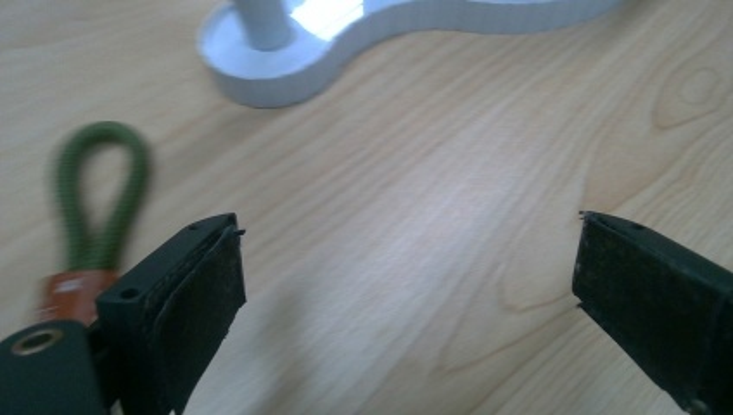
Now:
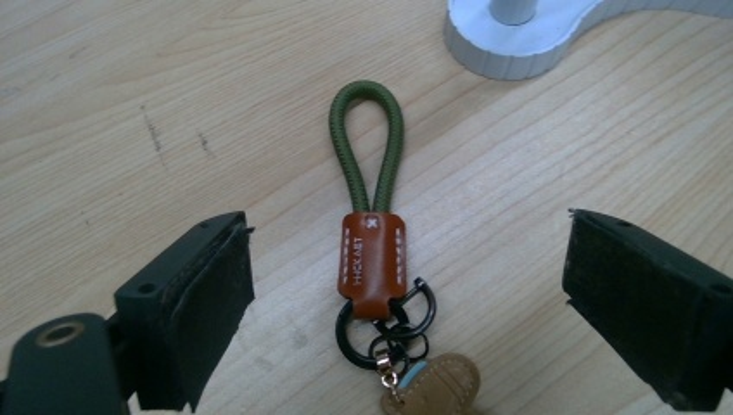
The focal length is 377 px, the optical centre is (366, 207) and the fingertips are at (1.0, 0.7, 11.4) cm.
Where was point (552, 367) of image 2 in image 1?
out of view
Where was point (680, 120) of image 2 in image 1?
[449, 129]
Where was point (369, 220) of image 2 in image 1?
[72, 281]
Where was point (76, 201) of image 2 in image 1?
out of view
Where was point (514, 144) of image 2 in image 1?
[274, 174]
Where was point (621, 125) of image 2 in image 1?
[390, 141]
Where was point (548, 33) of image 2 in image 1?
[303, 54]
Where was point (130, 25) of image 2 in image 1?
out of view
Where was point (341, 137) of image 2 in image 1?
[64, 187]
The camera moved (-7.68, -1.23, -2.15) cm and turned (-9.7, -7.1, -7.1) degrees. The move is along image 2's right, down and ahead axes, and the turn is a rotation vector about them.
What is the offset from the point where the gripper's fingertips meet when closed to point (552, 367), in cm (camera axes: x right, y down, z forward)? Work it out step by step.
Match in image 1: out of view, so can't triangulate
Estimated depth ≈ 13.3 cm
Right of the camera = (x − centre x) × depth ÷ focal length = (552 − 366) × 13.3 ÷ 377 = 6.6 cm
Down from the camera = (y − centre y) × depth ÷ focal length = (367 − 207) × 13.3 ÷ 377 = 5.6 cm
Offset = (right, down, depth) − fingertips = (6.6, 5.6, 13.3) − (1.0, 0.7, 11.4) = (5.6, 4.9, 1.9) cm
Would closing now pinch that exact spot? no
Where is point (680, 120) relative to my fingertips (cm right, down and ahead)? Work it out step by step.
Match in image 1: (449, 129)
Lens distortion: small
Corrected for the turn = (449, 129) rotated by (9.7, 7.1, 7.1) degrees = (519, 70)
Shift in x = 519 − 680 = -161 px
Pixels from centre = 519 − 366 = 153 px
Depth = (focal length × move right − pixels from centre × move ahead) ÷ shift = (377 × (-7.68) − 153 × (-2.15)) ÷ (-161) = (-2895.36 − (-328.95)) ÷ (-161) = -2566.41 ÷ (-161) = 15.9 cm
Right of the camera ≈ 13.4 cm
Down from the camera ≈ -3.8 cm
Offset = (right, down, depth) − fingertips = (13.4, -3.8, 15.9) − (1.0, 0.7, 11.4) = (12.4, -4.5, 4.5) cm
Would closing now pinch that exact spot? no
